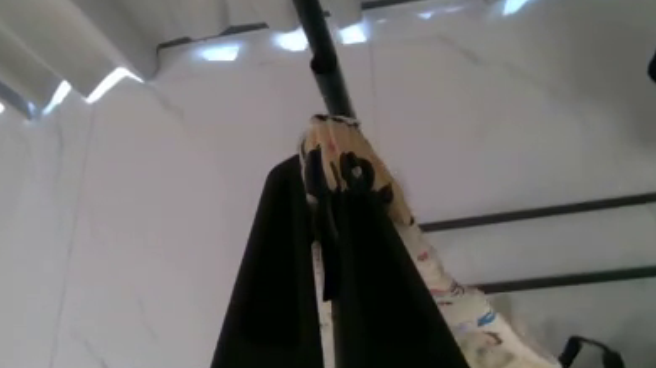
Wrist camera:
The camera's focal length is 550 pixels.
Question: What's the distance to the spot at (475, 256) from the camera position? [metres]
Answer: Depth: 1.168 metres.

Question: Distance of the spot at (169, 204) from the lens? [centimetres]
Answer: Roughly 133.4 centimetres from the viewpoint.

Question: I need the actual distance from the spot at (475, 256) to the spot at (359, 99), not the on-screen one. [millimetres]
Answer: Roughly 459 millimetres in a straight line.

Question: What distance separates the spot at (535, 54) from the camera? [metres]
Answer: Somewhere near 1.320 metres.

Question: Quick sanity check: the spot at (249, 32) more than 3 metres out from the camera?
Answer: No.

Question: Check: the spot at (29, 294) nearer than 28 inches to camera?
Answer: No.

